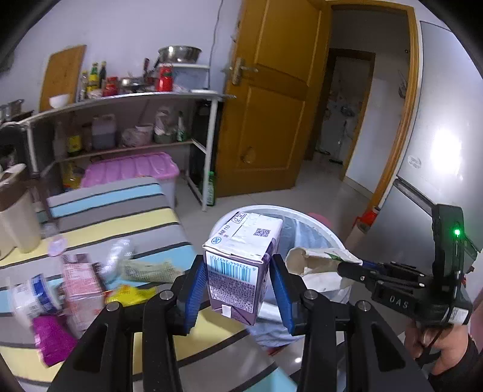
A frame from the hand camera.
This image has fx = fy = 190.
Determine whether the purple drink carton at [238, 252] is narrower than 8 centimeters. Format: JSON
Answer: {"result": true}
